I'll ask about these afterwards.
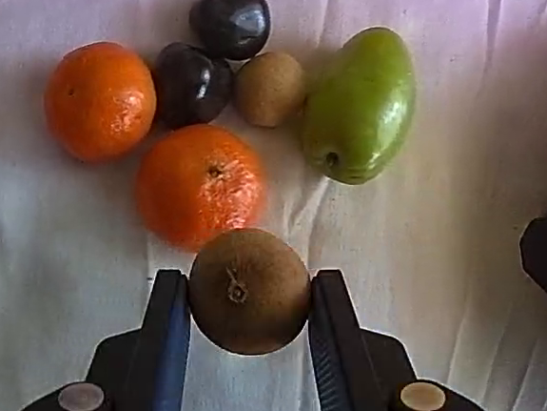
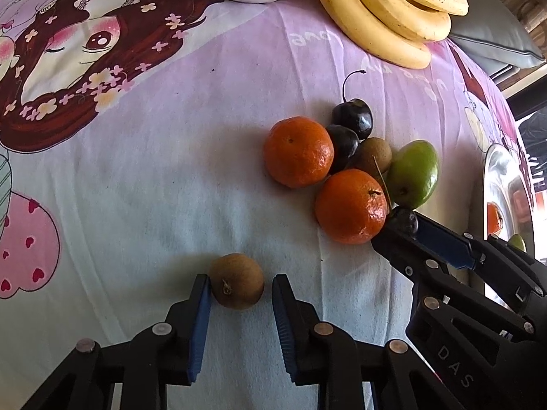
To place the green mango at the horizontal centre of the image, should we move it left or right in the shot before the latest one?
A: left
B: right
A

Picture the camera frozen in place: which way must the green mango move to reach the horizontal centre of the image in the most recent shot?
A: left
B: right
A

